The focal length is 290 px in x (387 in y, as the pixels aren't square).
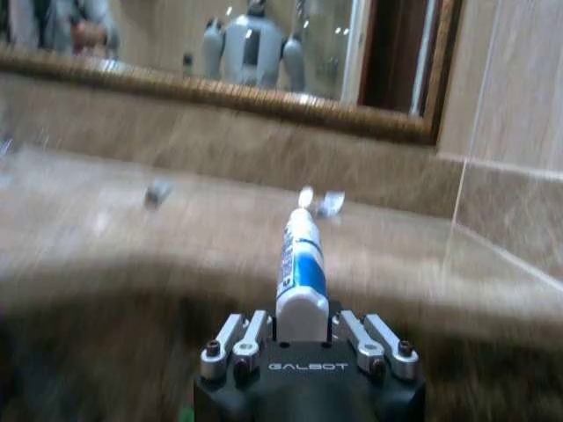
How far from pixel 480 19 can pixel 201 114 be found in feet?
2.25

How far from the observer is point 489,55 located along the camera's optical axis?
2.211ft

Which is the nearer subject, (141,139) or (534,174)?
(534,174)

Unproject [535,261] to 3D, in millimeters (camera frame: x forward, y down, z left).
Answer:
(481, 57, -427)

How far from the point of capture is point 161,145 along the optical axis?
2.331 feet

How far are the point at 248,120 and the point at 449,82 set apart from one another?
487 mm

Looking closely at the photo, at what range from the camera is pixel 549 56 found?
521mm

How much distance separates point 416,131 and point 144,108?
0.66 m

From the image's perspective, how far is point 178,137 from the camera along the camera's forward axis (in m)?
0.71

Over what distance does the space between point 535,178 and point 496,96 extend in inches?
8.01

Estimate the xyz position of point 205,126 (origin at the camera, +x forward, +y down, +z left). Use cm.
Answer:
(70.2, -16.7, 19.1)

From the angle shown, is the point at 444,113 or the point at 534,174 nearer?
the point at 534,174

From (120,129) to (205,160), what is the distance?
0.21m

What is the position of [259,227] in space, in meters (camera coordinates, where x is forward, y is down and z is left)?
(0.441, 0.012, 0.038)

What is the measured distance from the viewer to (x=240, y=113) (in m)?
0.70

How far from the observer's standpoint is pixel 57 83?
2.260 ft

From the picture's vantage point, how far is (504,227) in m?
0.56

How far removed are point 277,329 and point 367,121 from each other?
596 mm

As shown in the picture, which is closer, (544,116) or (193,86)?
(544,116)

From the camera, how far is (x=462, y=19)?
0.67 m

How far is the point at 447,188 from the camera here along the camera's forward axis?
0.71 meters
